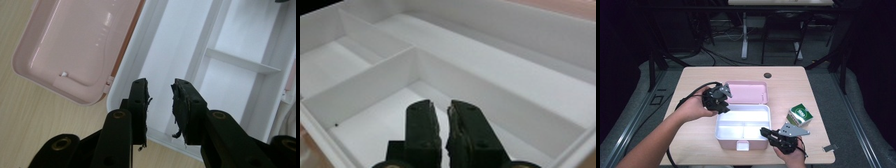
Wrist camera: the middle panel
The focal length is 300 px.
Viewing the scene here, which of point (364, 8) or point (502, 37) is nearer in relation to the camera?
point (502, 37)

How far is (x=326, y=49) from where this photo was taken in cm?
23.7

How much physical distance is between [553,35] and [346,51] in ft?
0.496

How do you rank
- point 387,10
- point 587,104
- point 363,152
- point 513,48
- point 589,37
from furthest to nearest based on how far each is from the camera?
1. point 387,10
2. point 513,48
3. point 589,37
4. point 587,104
5. point 363,152

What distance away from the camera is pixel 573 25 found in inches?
7.32

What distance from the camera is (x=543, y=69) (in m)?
0.193

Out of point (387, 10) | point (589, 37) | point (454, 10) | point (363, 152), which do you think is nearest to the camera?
point (363, 152)

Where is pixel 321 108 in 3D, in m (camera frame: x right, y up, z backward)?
(-0.066, -0.013, -0.148)

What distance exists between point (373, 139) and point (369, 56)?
96 millimetres

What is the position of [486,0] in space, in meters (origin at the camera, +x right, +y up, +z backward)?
(0.027, 0.060, -0.224)

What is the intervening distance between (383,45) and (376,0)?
0.068 meters

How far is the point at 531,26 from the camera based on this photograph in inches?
8.11

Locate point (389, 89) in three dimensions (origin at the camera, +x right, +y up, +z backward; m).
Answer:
(-0.036, -0.003, -0.180)

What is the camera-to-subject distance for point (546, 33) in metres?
0.200

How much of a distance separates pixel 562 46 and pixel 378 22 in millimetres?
155

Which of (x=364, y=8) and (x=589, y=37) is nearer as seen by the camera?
(x=589, y=37)

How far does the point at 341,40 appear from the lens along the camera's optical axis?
0.814 feet

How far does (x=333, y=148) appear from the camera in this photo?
9.1cm

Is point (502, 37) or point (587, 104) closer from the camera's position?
point (587, 104)

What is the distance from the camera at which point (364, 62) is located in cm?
22.2

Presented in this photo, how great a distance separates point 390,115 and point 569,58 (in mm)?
116

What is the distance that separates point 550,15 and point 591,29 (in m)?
0.026

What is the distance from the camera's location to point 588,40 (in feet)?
0.600
